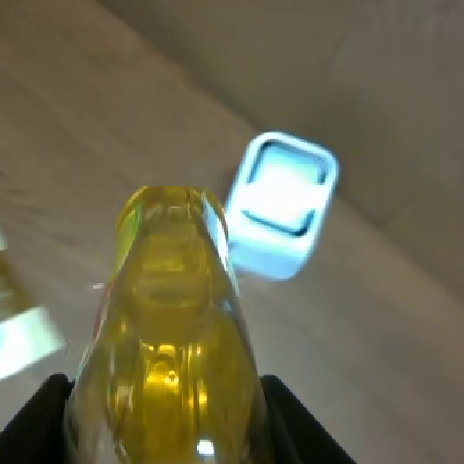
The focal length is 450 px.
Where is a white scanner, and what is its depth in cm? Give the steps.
Location: (284, 206)
Endpoints: (254, 274), (299, 138)
Apparent size = √((299 - 254)² + (274 - 138)²) = 143 px
Actual size ≈ 14.1 cm
Depth = focal length · actual size / apparent size = 450 · 14.1 / 143 = 44.4 cm
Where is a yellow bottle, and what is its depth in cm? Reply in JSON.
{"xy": [170, 332], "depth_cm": 8.9}
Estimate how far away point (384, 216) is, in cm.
50.7
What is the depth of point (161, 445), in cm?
7.7
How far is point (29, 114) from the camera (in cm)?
51.1
